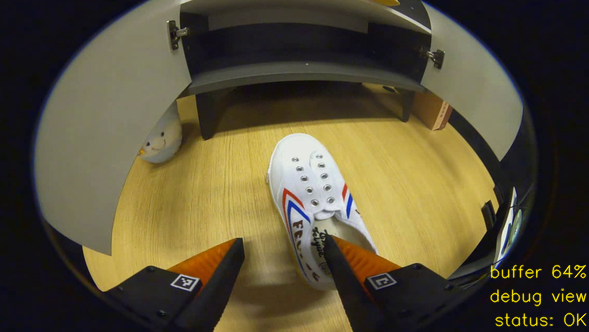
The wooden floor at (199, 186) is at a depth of 21.6 cm.
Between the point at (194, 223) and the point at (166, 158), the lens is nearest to the point at (194, 223).
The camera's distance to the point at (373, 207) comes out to 22.1 cm.
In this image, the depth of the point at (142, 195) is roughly 18.9 cm.
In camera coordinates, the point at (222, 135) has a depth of 28.7 cm.
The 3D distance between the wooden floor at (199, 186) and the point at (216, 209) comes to 5.1 cm.
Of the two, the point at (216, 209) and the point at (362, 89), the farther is the point at (362, 89).
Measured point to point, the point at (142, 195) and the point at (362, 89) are 64.9 cm apart.
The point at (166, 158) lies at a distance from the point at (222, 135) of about 11.7 cm.
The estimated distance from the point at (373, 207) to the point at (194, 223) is 25.2 cm.
